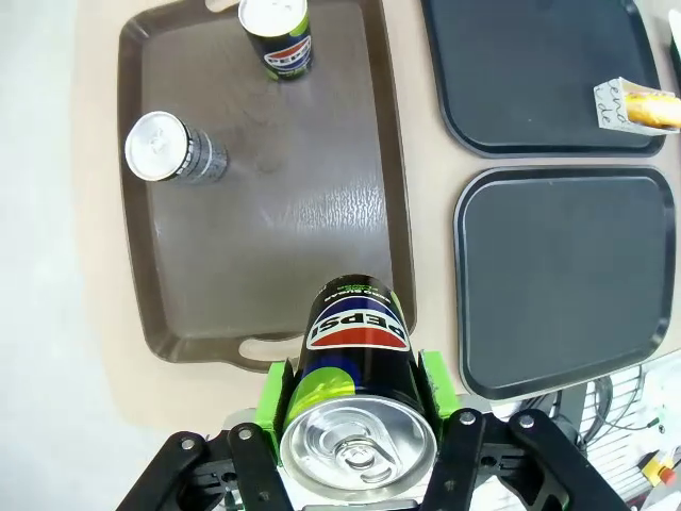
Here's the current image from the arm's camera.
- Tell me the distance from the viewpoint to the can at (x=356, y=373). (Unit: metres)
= 0.112
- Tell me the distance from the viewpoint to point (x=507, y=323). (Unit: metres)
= 0.410
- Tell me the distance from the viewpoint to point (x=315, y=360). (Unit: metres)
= 0.125
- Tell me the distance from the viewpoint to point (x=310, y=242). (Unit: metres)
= 0.382
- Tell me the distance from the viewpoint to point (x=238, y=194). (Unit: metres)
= 0.370
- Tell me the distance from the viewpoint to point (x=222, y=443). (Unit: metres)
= 0.098
